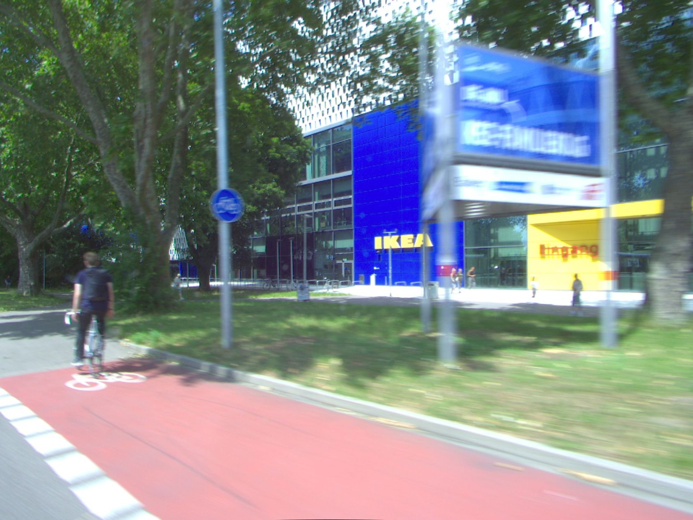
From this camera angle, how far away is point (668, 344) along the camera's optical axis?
751 cm

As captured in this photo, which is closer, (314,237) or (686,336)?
(686,336)

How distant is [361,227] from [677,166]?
3016cm

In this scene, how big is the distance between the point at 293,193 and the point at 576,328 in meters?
30.4

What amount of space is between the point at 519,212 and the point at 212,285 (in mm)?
41934

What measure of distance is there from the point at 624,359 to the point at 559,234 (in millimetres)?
24727

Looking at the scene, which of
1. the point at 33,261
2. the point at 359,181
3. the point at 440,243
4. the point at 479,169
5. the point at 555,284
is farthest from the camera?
the point at 359,181

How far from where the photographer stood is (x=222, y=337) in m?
8.62

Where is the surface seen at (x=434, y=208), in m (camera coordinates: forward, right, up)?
(6.94, 1.41, 0.80)

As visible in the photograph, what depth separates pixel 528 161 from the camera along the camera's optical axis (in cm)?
639

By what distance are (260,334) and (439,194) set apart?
4564 mm

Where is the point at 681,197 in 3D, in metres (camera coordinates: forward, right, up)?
(9.59, 7.27, 1.30)

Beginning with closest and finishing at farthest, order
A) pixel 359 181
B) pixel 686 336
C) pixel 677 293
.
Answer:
pixel 686 336 → pixel 677 293 → pixel 359 181

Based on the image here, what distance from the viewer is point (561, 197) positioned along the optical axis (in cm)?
666

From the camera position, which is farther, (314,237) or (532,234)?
(314,237)

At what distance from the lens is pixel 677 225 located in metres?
9.63

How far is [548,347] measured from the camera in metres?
7.13

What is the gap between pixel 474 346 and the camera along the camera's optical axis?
670 centimetres

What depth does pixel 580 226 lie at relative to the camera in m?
28.1

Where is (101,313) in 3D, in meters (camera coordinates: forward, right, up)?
(6.28, -3.72, -0.78)

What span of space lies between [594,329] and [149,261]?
39.9ft

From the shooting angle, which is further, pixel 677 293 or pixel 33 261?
pixel 33 261

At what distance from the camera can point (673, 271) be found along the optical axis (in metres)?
9.56
